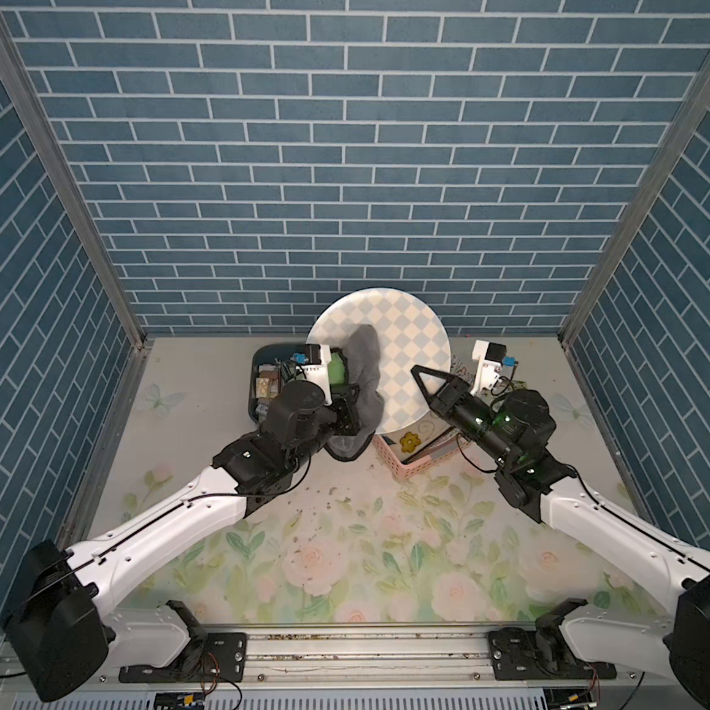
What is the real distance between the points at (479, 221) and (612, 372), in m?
0.487
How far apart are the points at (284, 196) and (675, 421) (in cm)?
91.1
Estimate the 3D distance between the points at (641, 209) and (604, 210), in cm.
6.8
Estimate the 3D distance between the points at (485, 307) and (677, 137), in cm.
50.7
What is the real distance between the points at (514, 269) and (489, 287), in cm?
7.5
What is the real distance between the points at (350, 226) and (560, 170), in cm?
44.3
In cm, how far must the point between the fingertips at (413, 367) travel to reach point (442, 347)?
5.8
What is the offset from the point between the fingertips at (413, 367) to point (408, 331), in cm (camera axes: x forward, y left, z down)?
1.6, 0.5, -6.3
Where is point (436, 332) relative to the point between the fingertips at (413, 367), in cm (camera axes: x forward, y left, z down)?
0.1, -3.9, -5.9
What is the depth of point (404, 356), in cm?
75.5
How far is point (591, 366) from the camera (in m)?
1.176
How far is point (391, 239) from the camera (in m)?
1.038
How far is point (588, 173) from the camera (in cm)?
92.8
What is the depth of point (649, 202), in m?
0.951
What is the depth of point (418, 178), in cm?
93.0
